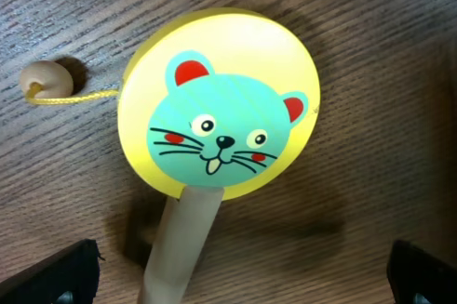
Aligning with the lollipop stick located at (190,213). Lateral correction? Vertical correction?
left: 1.5 centimeters and up: 1.9 centimeters

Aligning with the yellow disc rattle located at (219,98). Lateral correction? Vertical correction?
left: 0.5 centimeters and up: 5.2 centimeters

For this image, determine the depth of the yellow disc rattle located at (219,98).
6.9 centimeters

